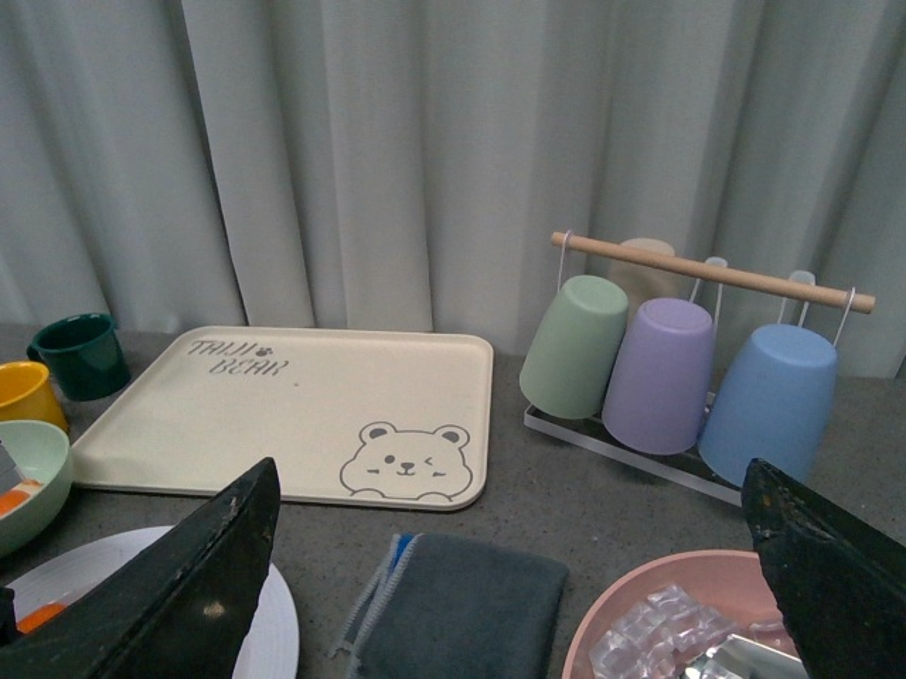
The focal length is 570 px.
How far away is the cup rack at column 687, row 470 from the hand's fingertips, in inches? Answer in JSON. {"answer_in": 17.1}
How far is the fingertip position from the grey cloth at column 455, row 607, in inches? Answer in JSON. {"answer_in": 12.0}
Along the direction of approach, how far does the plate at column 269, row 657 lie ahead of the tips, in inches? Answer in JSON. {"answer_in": 4.9}
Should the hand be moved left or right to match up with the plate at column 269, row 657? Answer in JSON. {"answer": "left"}
